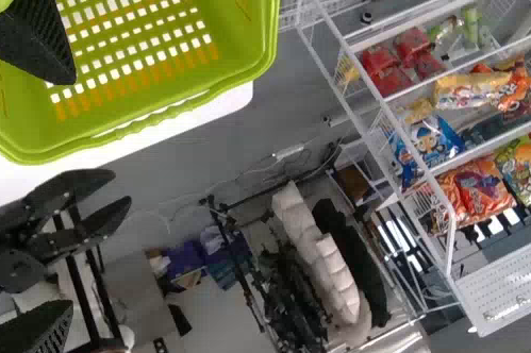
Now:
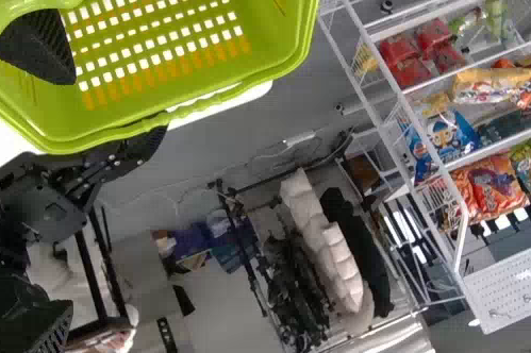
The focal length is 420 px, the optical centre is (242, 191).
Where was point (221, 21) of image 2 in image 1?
[190, 30]
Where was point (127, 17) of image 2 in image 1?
[96, 29]
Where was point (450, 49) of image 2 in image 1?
[430, 57]
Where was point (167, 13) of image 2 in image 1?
[136, 24]
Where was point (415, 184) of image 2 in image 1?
[403, 190]
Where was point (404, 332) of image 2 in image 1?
[404, 342]
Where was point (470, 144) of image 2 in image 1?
[455, 148]
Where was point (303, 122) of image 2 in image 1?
[292, 135]
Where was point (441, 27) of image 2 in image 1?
[419, 35]
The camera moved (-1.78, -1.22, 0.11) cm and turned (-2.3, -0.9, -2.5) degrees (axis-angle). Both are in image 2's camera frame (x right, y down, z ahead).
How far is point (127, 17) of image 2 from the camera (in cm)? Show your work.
Same point in image 1: (96, 29)
Lens distortion: small
With the camera's turn undone = (96, 29) rotated by (2.3, 0.9, 2.5) degrees = (109, 4)
Disparity in x = 109 - 127 = -18 px
Pixels from centre = 109 - 242 = -133 px
Depth = (focal length * move right - pixels from centre * move ahead) / disparity = (420 * (-1.78) - (-133) * 0.11) / (-18) = (-747.6 - (-14.63)) / (-18) = -732.97 / (-18) = 40.7 cm
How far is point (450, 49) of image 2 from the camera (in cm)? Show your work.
Same point in image 1: (430, 57)
Lens distortion: small
With the camera's turn undone = (430, 57) rotated by (2.3, 0.9, 2.5) degrees = (447, 46)
Disparity in x = 447 - 450 = -3 px, too small to triangulate
Depth: about 152.0 cm
